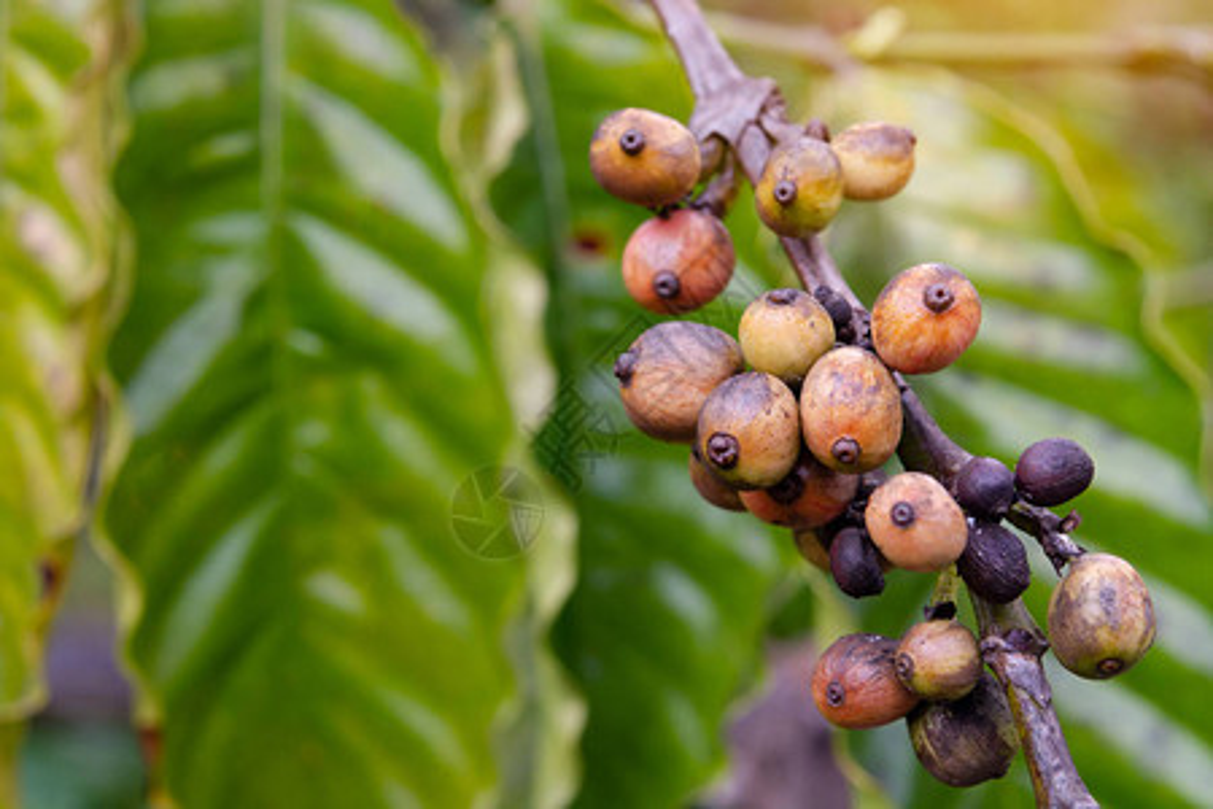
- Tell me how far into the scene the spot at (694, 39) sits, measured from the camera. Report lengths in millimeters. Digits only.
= 262
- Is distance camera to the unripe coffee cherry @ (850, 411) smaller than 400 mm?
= yes
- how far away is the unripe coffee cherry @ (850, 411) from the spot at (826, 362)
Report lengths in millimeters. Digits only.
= 8
